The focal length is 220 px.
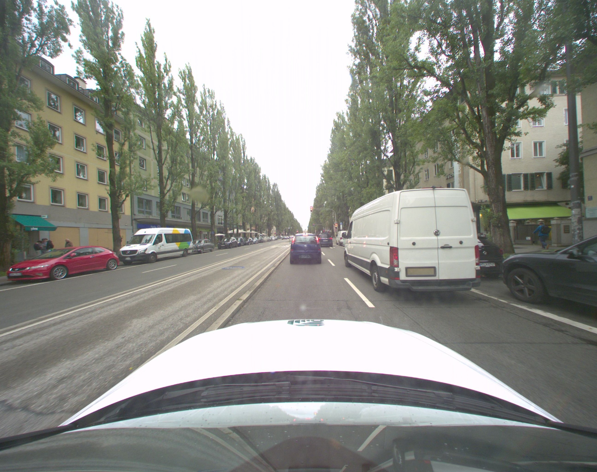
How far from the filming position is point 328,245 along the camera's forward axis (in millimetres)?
30204

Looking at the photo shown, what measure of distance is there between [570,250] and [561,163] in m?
25.1

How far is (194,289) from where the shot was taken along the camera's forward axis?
5.98 metres

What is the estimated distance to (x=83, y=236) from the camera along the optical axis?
876 inches

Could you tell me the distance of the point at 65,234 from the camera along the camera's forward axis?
67.9 feet

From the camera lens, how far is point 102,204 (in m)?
25.3

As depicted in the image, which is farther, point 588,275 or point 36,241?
point 36,241

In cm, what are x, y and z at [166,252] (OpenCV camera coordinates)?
(-1062, 136, 1744)

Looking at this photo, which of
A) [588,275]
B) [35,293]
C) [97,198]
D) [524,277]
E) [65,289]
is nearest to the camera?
[588,275]

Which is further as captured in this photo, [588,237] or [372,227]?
[372,227]

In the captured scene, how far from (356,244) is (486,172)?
964cm

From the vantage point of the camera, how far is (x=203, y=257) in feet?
59.7

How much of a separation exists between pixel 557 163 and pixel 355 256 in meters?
27.2

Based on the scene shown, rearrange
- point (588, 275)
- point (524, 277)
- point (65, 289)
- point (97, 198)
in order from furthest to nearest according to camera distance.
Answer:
1. point (97, 198)
2. point (65, 289)
3. point (524, 277)
4. point (588, 275)

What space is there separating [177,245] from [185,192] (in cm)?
2666

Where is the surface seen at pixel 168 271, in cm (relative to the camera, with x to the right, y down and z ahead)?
(-638, 173, 1058)

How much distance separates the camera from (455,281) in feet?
15.9

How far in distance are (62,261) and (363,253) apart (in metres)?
13.2

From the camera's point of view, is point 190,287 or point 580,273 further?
point 190,287

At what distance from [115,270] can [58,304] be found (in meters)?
8.71

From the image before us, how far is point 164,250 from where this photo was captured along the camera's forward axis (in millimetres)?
17132

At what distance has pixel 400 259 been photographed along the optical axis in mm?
4611

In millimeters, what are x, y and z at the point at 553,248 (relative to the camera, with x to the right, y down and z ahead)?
(5160, 278, 4593)
